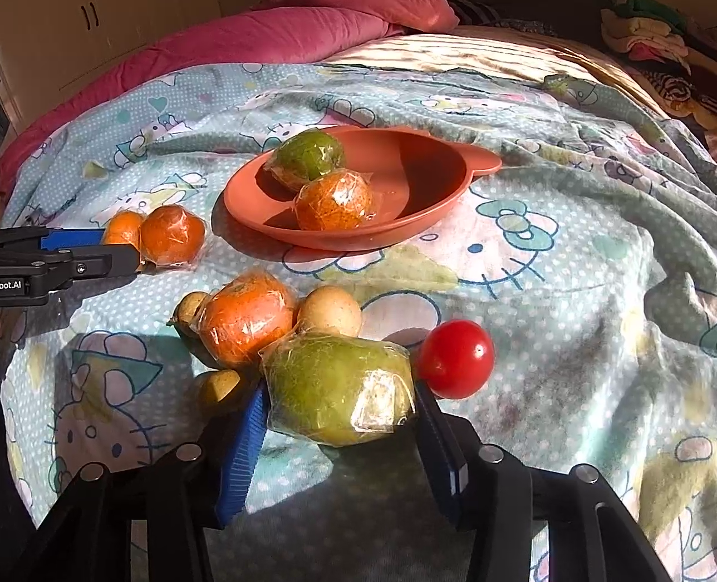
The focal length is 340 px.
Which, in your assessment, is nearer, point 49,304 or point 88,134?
point 49,304

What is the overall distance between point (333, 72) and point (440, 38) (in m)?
0.545

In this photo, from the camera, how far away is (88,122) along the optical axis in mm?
281

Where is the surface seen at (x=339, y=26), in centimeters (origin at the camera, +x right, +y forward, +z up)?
(-3.2, 61.8, 61.5)

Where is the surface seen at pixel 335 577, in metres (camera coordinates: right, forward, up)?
(-0.005, 0.074, -0.084)

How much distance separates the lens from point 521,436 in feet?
0.328

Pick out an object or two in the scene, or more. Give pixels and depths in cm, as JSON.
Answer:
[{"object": "wrapped green fruit", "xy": [338, 390], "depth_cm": 9.5}]

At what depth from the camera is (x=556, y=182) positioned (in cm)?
16.2

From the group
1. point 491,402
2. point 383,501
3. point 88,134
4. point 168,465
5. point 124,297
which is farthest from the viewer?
point 88,134

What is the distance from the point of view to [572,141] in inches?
9.17

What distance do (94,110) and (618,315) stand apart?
54.6 cm

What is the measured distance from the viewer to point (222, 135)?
0.887 ft

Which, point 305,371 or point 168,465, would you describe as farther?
point 305,371

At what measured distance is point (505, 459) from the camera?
70 mm

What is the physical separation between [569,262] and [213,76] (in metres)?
0.514

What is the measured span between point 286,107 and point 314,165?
0.563 ft

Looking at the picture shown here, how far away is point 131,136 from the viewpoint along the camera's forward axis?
1.059 feet

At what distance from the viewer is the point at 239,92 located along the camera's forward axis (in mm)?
420
